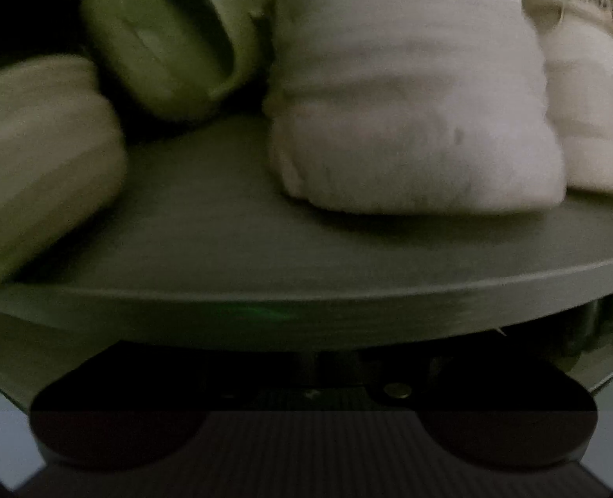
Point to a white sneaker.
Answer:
(418, 132)

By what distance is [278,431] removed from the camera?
5.0 cm

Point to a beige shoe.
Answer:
(46, 163)

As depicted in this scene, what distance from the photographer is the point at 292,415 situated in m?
0.054

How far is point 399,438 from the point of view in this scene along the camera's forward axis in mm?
47

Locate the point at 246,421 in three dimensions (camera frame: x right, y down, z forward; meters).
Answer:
(-0.013, 0.035, 0.052)

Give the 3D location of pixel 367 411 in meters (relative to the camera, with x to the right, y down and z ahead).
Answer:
(0.013, 0.034, 0.054)

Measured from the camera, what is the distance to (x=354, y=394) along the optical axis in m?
0.062

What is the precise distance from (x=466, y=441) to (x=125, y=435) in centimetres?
6.6

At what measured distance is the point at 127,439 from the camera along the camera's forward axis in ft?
0.128

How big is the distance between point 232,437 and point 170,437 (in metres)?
0.013

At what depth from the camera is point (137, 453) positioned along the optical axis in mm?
36

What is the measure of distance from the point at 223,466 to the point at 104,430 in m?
0.026

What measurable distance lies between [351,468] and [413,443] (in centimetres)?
1.4

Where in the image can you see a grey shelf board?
(215,237)

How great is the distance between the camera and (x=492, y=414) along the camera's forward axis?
0.152ft

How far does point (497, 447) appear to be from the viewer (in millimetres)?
37
